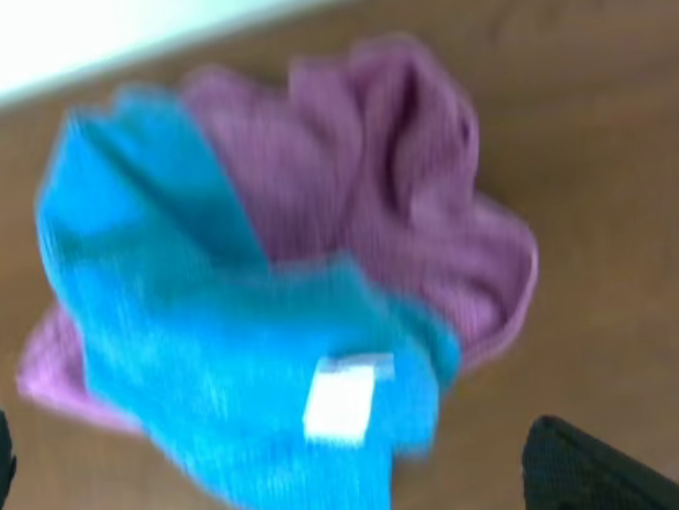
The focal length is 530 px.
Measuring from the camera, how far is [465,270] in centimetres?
24.9

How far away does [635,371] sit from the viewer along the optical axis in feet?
0.926

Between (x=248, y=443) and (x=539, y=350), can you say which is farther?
(x=539, y=350)

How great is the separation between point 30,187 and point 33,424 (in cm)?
14.3

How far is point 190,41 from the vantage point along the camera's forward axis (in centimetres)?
33.3

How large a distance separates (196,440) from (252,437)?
0.074 ft

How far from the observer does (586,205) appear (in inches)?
11.94

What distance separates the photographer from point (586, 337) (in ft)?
0.938

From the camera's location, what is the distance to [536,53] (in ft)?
1.072

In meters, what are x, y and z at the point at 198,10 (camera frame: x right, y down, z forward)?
(-0.090, -0.155, 0.328)

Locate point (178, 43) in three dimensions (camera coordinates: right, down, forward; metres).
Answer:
(-0.105, -0.138, 0.333)

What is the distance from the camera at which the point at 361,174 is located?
252 millimetres

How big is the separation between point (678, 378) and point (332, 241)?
0.183 m

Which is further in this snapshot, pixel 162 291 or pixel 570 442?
pixel 162 291

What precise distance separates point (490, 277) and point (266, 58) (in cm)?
19.0

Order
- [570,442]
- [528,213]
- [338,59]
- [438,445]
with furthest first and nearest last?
[338,59] > [528,213] > [438,445] > [570,442]

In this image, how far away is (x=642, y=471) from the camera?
0.078 m

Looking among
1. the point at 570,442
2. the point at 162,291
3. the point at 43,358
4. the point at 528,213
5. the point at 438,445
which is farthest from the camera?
the point at 528,213

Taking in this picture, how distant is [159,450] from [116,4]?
0.859ft

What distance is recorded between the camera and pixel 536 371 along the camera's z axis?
0.923 feet

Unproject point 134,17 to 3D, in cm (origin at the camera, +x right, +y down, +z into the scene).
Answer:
(-12.8, -14.9, 31.6)

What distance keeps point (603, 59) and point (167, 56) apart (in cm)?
26.0

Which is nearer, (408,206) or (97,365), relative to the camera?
(97,365)
